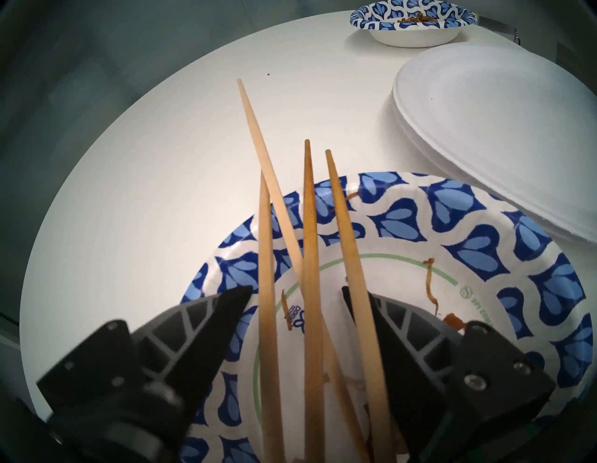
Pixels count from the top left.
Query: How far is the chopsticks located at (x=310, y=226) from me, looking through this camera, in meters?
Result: I'd estimate 0.10 meters.
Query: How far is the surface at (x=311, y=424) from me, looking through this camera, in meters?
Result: I'd estimate 0.06 meters.
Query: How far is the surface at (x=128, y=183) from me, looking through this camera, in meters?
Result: I'd estimate 0.28 meters.
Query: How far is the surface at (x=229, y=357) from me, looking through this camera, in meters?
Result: I'd estimate 0.11 meters.
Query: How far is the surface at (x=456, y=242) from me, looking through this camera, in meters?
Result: I'd estimate 0.10 meters.
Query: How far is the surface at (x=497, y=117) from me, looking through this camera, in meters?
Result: I'd estimate 0.15 meters.
